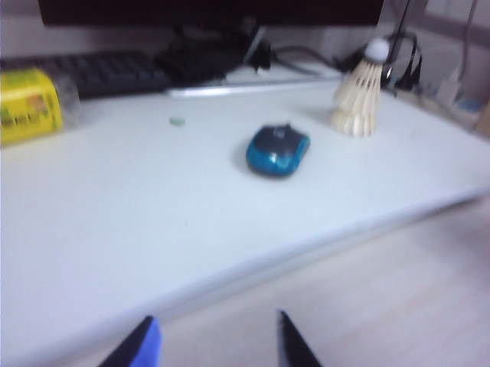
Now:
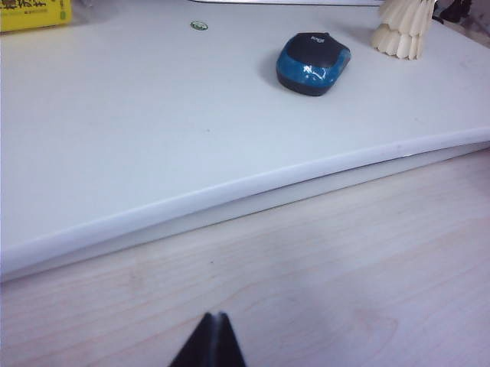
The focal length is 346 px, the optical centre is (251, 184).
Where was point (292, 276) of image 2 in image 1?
[272, 356]
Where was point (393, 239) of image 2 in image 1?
[363, 308]
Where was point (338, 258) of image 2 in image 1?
[314, 332]
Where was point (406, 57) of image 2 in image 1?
[362, 135]
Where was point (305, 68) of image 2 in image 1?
[271, 159]
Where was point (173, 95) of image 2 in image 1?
[155, 192]
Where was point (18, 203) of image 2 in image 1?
[19, 315]
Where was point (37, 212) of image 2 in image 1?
[36, 322]
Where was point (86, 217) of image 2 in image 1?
[80, 323]
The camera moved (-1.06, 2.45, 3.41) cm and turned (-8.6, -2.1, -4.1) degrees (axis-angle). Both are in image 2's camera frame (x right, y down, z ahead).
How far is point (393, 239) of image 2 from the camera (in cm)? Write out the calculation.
Same point in image 1: (363, 308)
Lens distortion: small
Without the rotation = (363, 308) rotated by (8.6, 2.1, 4.1) degrees = (365, 261)
Parallax in x = 365 − 393 = -28 px
Pixels from centre = 365 − 251 = 114 px
Depth = (focal length × move right − pixels from centre × move ahead) / parallax = (346 × (-1.06) − 114 × 3.41) / (-28) = (-366.76 − 388.74) / (-28) = -755.5 / (-28) = 27.0 cm
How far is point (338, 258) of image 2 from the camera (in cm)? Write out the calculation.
Same point in image 1: (314, 332)
Lens distortion: small
Without the rotation = (314, 332) rotated by (8.6, 2.1, 4.1) degrees = (315, 279)
Parallax in x = 315 − 338 = -23 px
Pixels from centre = 315 − 251 = 64 px
Depth = (focal length × move right − pixels from centre × move ahead) / parallax = (346 × (-1.06) − 64 × 3.41) / (-23) = (-366.76 − 218.24) / (-23) = -585 / (-23) = 25.4 cm
